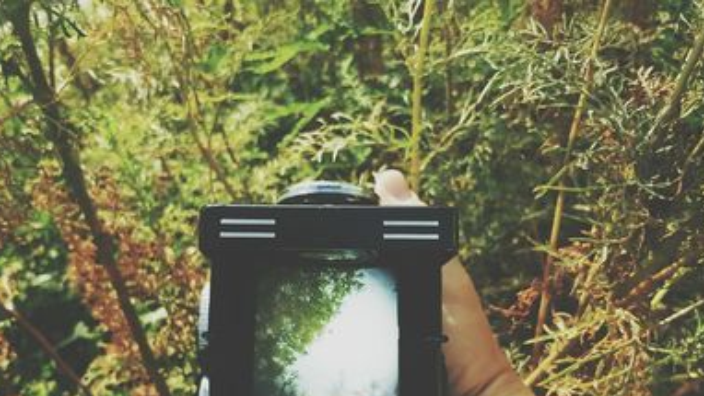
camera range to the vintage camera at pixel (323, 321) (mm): 586
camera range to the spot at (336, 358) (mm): 584
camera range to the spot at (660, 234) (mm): 635
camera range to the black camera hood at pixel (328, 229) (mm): 559
